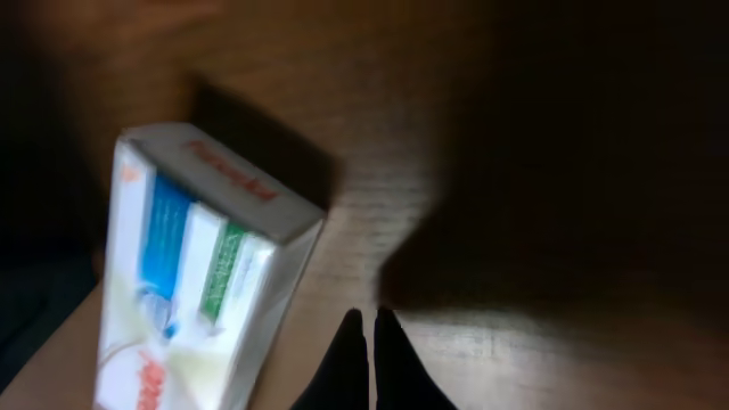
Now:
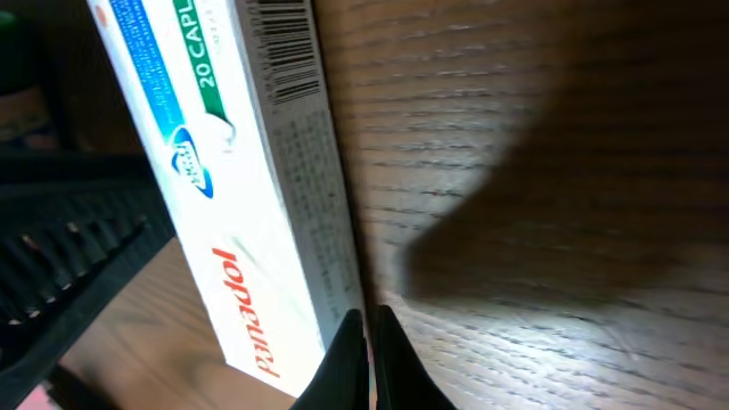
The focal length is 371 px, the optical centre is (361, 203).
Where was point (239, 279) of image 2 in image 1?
[145, 384]
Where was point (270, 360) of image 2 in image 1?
out of view
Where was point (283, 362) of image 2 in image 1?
out of view
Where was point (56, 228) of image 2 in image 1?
out of view
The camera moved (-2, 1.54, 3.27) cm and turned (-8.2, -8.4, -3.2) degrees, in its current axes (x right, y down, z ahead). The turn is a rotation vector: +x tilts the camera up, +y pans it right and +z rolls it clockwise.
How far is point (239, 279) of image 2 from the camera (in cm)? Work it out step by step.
In image 1: (145, 384)
Lens distortion: small
Corrected for the turn = (145, 384) rotated by (8.2, 8.4, 3.2) degrees = (214, 303)
Parallax in x = 214 - 239 = -25 px
Pixels from centre = 214 - 361 = -147 px
Depth = (focal length * move right - pixels from centre * move ahead) / parallax = (371 * (-2) - (-147) * 3.27) / (-25) = (-742 - (-480.69)) / (-25) = -261.31 / (-25) = 10.5 cm
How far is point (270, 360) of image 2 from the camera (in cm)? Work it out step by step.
In image 1: out of view, so can't triangulate
Depth by eye ~ 10.6 cm
